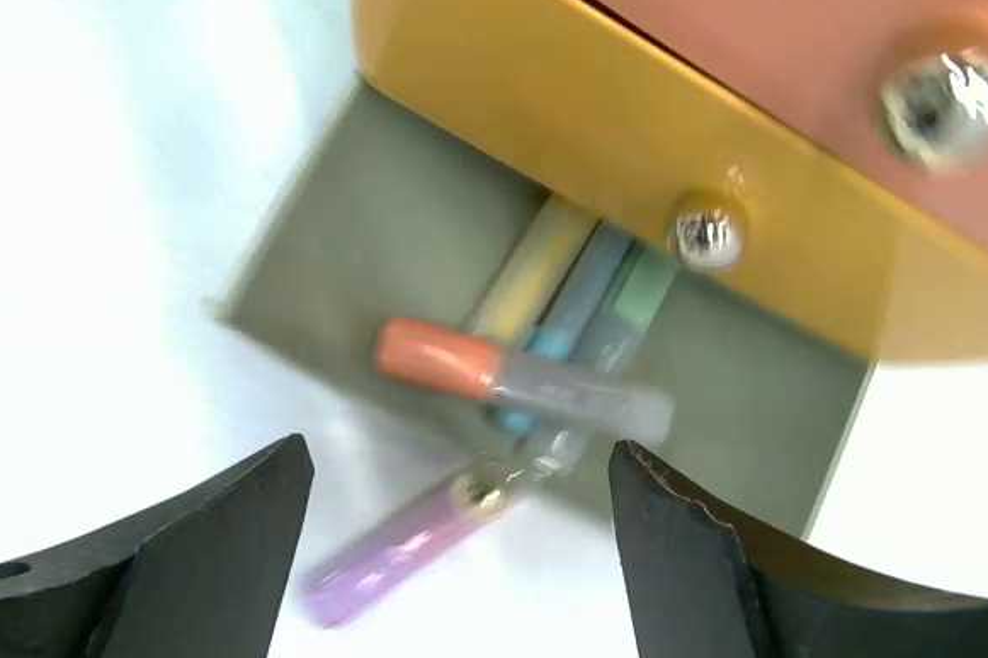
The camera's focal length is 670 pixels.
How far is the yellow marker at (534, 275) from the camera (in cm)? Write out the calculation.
Actual size ≈ 2.3 cm
Endpoints: (508, 259), (555, 288)
Size in the image = √((555 - 508)² + (288 - 259)²) = 55 px
Distance from the camera = focal length · actual size / size in the image = 670 · 2.3 / 55 = 28.0 cm
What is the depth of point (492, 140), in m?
0.204
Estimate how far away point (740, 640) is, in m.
0.077
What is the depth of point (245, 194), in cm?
28.2
